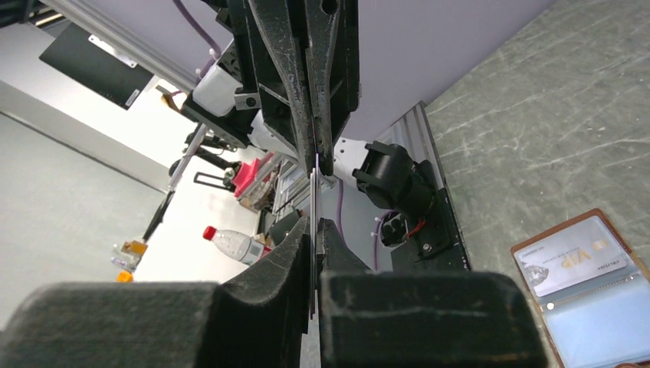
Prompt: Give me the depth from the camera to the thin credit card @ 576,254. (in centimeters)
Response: 34.3 centimeters

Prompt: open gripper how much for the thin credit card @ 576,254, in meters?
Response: 0.056 meters

